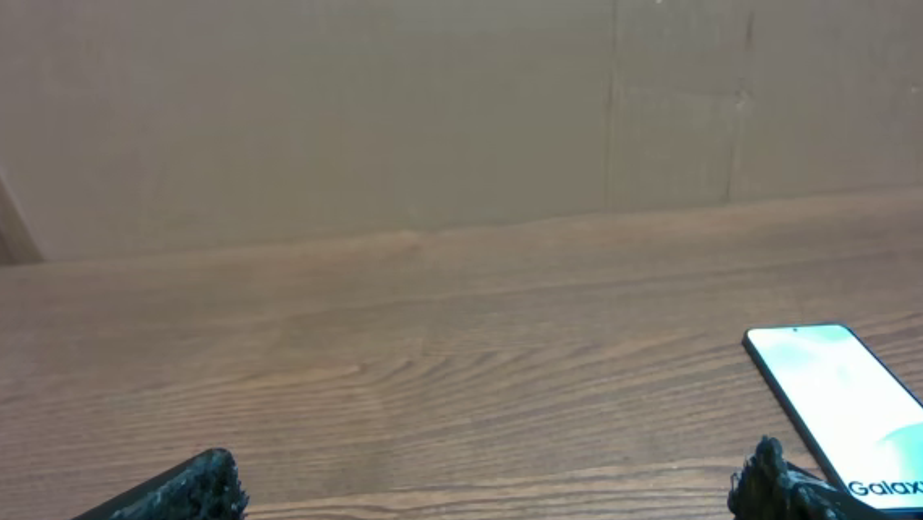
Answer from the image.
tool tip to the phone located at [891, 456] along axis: 0.146 metres
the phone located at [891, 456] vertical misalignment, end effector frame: down: 0.133 metres
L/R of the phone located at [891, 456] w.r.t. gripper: right
